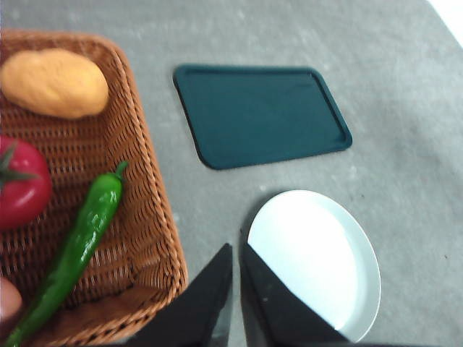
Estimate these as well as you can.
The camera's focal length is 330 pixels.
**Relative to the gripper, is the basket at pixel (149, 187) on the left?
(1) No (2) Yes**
(2)

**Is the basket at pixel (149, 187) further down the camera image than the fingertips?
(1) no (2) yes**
(1)

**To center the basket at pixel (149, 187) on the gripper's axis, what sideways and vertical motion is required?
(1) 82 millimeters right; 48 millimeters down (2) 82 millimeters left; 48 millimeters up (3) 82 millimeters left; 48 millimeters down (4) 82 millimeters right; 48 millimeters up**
(3)

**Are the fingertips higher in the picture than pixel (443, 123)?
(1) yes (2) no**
(2)

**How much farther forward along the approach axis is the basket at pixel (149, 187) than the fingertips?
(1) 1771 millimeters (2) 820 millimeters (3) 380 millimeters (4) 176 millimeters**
(4)

